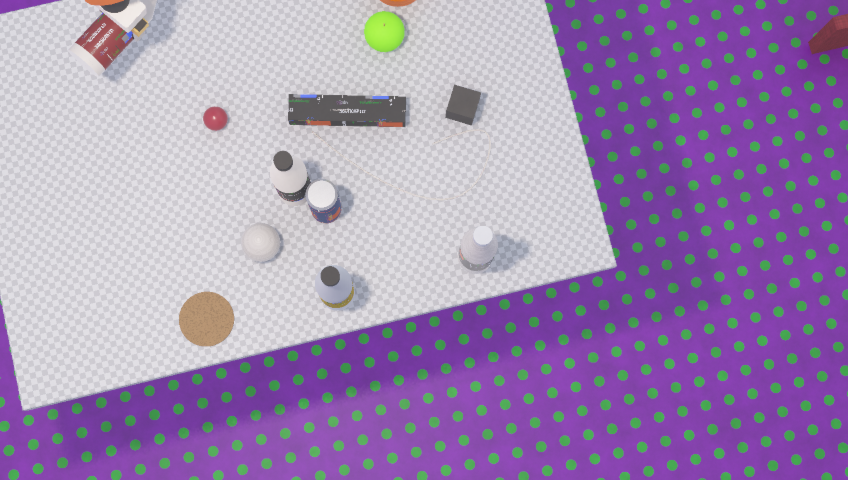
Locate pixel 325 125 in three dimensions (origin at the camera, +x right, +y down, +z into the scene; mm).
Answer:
(-173, -202, 2258)

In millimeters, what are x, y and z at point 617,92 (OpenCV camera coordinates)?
(491, -374, 3252)

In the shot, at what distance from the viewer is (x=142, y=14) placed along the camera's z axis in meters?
1.969

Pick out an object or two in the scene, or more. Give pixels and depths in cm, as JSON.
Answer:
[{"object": "coaster", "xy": [206, 319], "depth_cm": 219.8}]

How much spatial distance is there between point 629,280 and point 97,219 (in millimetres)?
1440

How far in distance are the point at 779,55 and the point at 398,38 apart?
1.414 m

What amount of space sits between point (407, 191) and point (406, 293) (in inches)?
7.05

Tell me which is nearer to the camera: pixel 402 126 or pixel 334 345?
pixel 402 126

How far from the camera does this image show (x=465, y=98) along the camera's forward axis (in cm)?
222.2

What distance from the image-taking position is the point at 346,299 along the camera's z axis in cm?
210.9

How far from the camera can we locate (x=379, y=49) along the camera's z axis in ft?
7.363

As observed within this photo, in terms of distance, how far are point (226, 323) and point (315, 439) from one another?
38.10 inches

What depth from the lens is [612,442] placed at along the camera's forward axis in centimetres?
311.1

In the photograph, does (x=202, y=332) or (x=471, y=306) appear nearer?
(x=202, y=332)

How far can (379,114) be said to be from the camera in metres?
2.228

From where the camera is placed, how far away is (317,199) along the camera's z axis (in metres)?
2.103

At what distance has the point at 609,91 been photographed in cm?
325.2
